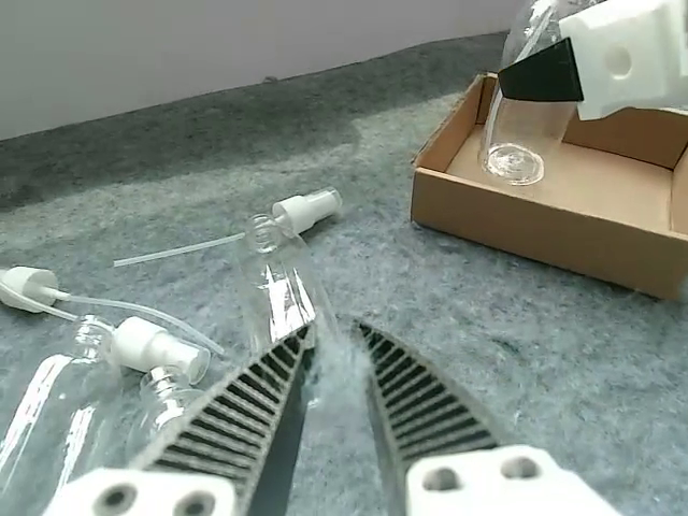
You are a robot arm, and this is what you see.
Which is the more distant of the point at (111, 141) and the point at (595, 359)?
=> The point at (111, 141)
Is the point at (341, 262) nearer the camera than the point at (103, 364), or is it the reverse?
=> The point at (103, 364)
Determine whether the point at (627, 16) or the point at (455, 242) is closer to the camera.
=> The point at (627, 16)
